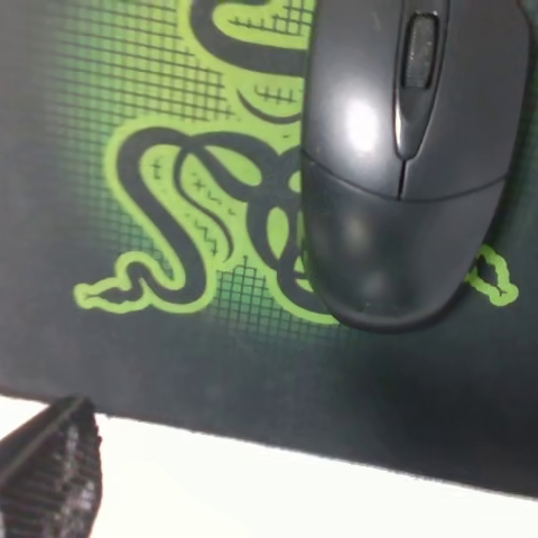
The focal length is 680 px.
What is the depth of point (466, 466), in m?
0.27
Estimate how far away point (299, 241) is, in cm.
22.9
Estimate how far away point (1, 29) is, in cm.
20.8
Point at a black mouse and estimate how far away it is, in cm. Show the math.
Pixel: (416, 81)
Endpoints: (303, 153), (508, 170)
Size in the image = √((508 - 303)² + (170 - 153)²) = 206 px
True size ≈ 5.6 cm
Depth = focal length × true size / size in the image = 680 × 5.6 / 206 = 18.5 cm
